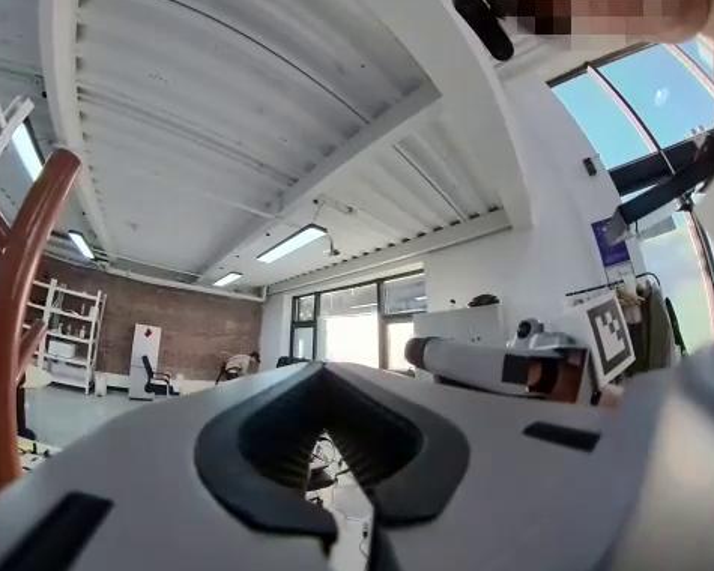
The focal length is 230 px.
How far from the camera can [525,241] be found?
2.256 m

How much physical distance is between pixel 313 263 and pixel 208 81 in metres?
3.370

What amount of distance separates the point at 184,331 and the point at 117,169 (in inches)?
154.39

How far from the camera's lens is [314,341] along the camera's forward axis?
4732 mm

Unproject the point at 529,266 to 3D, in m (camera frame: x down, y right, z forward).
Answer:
(-0.155, 1.864, 2.206)

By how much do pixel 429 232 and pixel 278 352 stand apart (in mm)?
4076

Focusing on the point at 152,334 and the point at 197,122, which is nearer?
the point at 197,122

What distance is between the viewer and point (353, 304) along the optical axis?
4.296 metres

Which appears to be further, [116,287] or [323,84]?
[116,287]

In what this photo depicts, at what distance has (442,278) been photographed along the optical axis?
9.528 ft

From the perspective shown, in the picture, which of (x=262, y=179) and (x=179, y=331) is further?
(x=179, y=331)

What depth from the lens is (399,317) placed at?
3707mm

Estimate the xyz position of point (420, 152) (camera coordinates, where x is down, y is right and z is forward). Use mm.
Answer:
(-1007, 517, 1570)

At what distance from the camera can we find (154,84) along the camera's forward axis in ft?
2.237

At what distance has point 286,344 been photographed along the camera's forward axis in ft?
16.342

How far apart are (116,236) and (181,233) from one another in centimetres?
141.2

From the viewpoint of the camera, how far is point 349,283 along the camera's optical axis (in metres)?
4.268

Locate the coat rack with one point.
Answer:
(17, 313)
